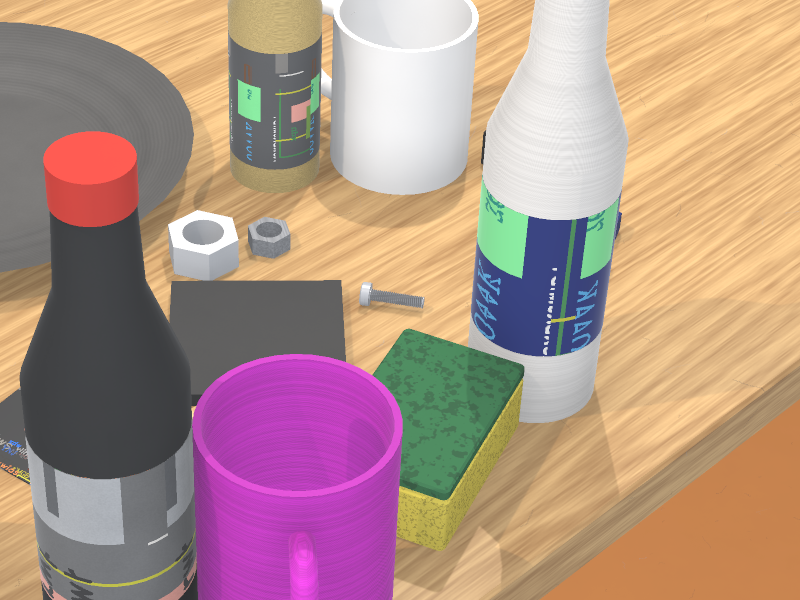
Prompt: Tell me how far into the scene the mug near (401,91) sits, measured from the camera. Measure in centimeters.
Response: About 97.3 centimeters from the camera.

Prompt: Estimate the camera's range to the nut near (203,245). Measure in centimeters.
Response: Looks like 94.5 centimeters.

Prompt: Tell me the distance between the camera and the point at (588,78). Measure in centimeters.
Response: The point at (588,78) sits about 78.3 centimeters away.

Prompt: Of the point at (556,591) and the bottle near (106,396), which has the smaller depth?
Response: The bottle near (106,396) is the nearer one.

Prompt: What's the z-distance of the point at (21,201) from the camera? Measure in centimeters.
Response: It's 98.8 centimeters away.

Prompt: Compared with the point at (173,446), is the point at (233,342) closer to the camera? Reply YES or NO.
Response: NO

